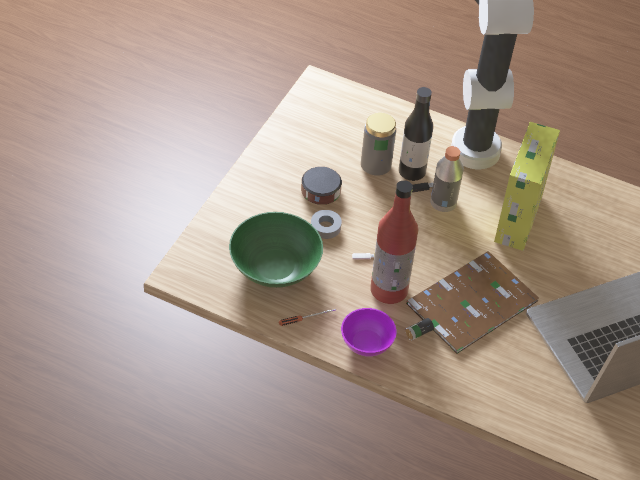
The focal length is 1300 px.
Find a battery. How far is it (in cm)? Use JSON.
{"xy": [419, 329], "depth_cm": 250.0}
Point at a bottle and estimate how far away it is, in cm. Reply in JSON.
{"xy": [395, 249], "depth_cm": 244.1}
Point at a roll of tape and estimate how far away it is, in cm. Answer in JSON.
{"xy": [327, 218], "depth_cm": 269.2}
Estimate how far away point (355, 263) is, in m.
2.630
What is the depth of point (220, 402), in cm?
322.1
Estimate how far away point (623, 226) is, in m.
2.734
